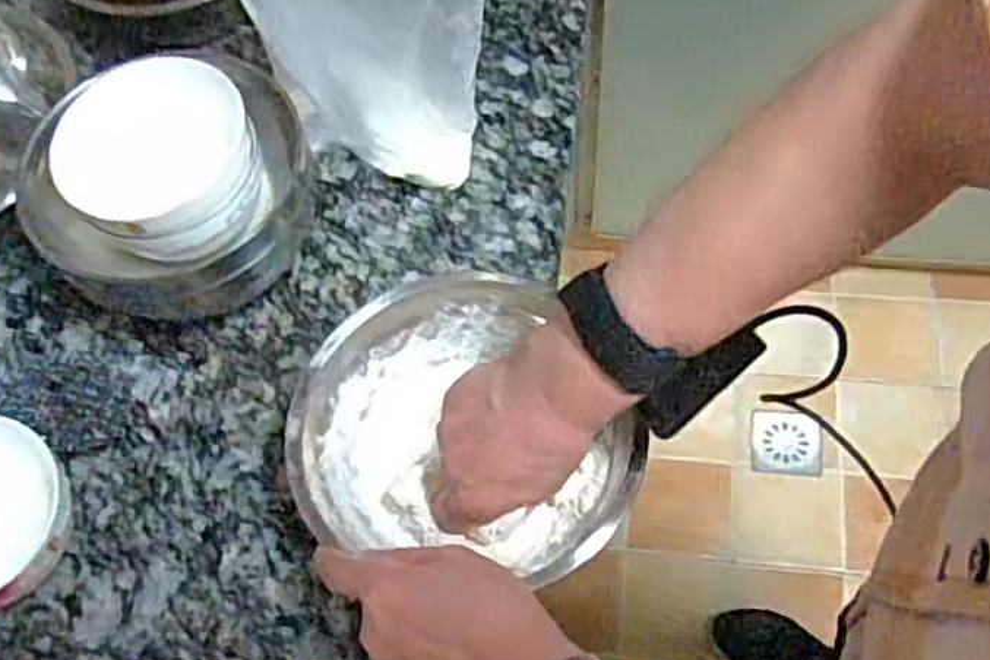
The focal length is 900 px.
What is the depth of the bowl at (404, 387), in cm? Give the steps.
Edges: (285, 444), (649, 444)
True size ≈ 21.5 cm
Apparent size = 649 - 285 = 364 px
Distance from the camera = focal length · true size / apparent size = 900 · 21.5 / 364 = 53.2 cm
